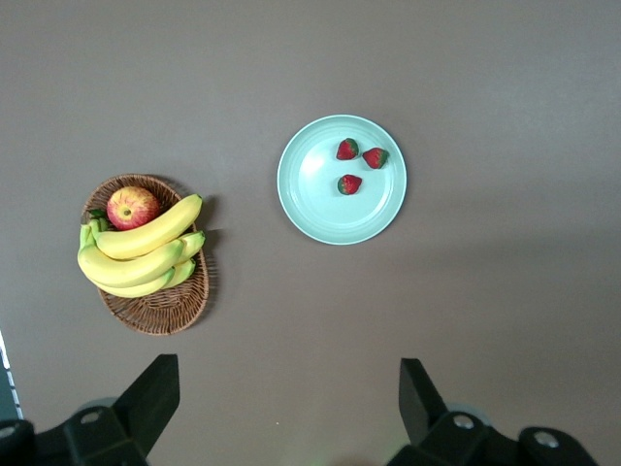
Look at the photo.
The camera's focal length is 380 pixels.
the red-yellow apple @ x=132, y=206 z-depth - 57.6 cm
the red-yellow apple @ x=132, y=206 to the brown wicker basket @ x=159, y=306 dist - 19.5 cm
distance from the surface at x=315, y=370 to the pale mint-green plate @ x=326, y=209 - 28.8 cm
the brown wicker basket @ x=159, y=306 distance to camera - 67.0 cm
lens-to-pale mint-green plate @ x=326, y=209 distance - 61.1 cm
the surface at x=66, y=216 camera distance - 66.7 cm
the surface at x=585, y=287 distance from viewpoint - 59.2 cm
the surface at x=544, y=356 z-depth - 61.8 cm
